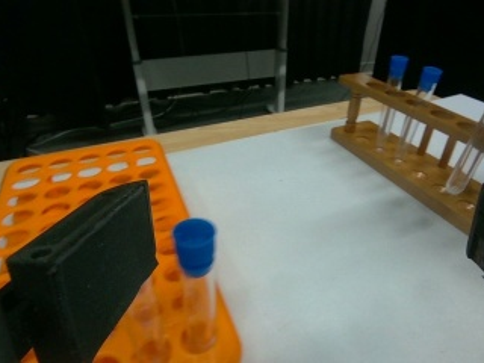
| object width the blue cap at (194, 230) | 1.4 cm |
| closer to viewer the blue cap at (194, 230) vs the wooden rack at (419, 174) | The blue cap |
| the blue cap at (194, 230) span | 2.2 cm |
